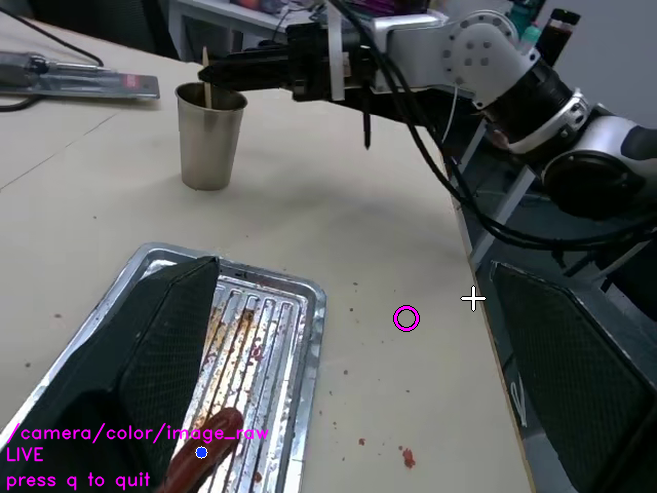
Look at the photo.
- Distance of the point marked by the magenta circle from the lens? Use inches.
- 12.9 in
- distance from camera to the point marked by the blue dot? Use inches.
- 7.7 in
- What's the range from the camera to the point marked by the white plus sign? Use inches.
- 14.5 in
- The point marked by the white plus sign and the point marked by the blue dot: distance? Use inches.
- 10.6 in
